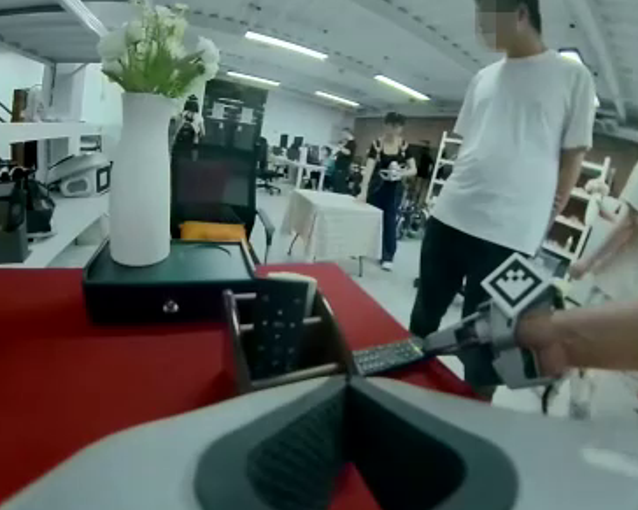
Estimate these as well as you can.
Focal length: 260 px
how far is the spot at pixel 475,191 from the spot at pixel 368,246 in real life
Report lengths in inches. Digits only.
63.6
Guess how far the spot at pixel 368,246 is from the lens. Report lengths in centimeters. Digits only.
228.1
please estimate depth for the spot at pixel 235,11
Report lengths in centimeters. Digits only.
288.8
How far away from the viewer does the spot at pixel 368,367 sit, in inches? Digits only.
12.9
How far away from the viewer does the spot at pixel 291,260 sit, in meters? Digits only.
2.520
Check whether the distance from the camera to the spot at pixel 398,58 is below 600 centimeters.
yes
